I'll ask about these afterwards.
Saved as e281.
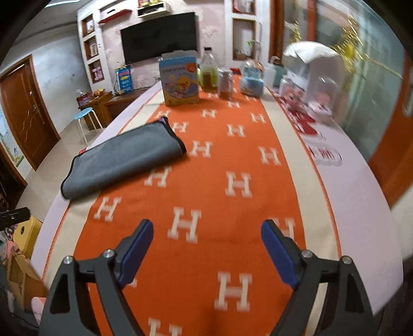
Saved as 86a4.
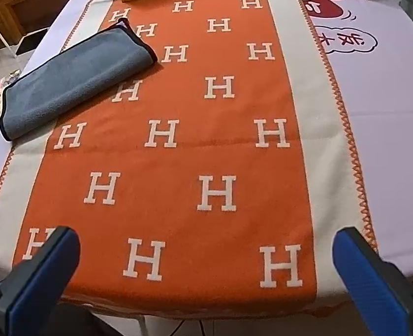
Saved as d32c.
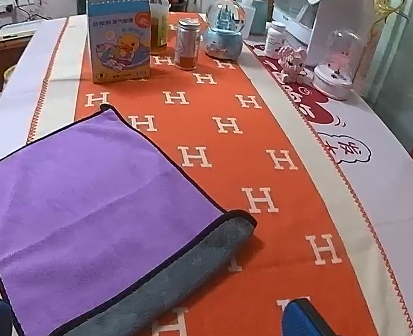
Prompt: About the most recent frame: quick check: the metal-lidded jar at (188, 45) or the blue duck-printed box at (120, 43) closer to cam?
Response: blue duck-printed box

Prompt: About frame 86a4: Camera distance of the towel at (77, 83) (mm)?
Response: 477

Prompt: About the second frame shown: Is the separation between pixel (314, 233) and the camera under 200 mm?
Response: no

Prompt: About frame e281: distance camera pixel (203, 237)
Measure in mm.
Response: 212

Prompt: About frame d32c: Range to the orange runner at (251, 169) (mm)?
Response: 509

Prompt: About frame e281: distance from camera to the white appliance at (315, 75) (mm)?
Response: 410

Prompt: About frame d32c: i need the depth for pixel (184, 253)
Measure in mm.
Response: 353

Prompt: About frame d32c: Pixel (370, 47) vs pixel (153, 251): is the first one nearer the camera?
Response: no

